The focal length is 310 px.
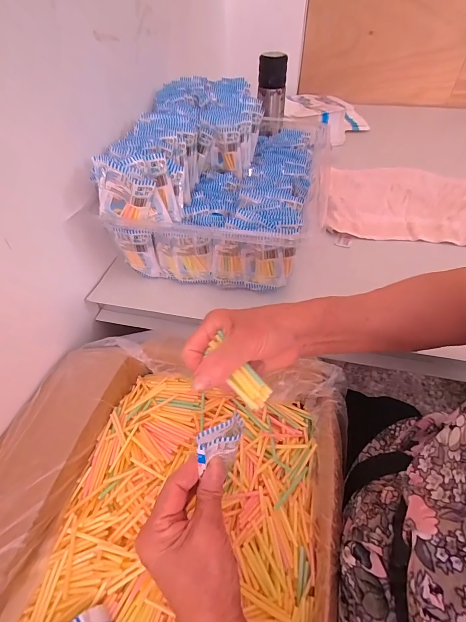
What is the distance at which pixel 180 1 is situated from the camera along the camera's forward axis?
834mm

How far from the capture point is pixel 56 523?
31.7 cm

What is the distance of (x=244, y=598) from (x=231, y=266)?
1.241 ft

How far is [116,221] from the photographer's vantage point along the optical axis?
440 millimetres

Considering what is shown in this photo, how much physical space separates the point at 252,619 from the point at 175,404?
22.2 cm

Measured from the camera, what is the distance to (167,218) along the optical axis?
44.2cm

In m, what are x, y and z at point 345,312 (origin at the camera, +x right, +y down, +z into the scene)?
(0.106, 0.001, 0.295)

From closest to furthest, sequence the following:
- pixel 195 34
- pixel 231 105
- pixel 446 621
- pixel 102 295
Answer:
pixel 446 621, pixel 102 295, pixel 231 105, pixel 195 34

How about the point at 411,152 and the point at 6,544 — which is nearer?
the point at 6,544

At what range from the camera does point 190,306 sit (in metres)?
0.496

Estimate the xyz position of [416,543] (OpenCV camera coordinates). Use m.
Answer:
(0.121, 0.153, 0.207)

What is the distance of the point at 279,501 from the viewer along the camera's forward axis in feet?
1.093

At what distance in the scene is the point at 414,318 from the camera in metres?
0.304

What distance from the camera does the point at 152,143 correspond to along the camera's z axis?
1.549 ft

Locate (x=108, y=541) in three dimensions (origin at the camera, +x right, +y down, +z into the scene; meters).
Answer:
(-0.124, 0.229, 0.312)

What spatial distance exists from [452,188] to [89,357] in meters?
0.763

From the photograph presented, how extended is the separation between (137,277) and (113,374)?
0.626 ft

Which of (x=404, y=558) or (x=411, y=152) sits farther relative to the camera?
(x=411, y=152)

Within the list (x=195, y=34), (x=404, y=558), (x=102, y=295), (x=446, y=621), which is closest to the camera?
(x=446, y=621)

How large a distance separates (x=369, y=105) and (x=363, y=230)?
922 mm

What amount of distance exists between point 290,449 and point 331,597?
5.21 inches

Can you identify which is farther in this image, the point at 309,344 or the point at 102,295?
the point at 102,295

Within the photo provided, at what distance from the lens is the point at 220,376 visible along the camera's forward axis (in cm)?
25.2
